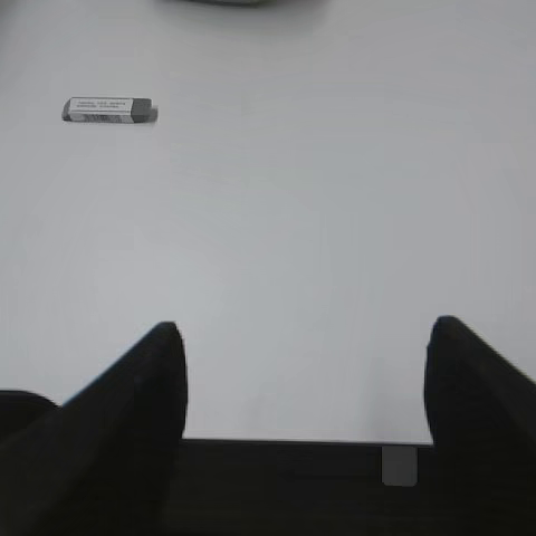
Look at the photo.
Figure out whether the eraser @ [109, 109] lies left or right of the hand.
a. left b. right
a
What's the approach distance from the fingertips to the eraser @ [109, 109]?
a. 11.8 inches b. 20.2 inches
a
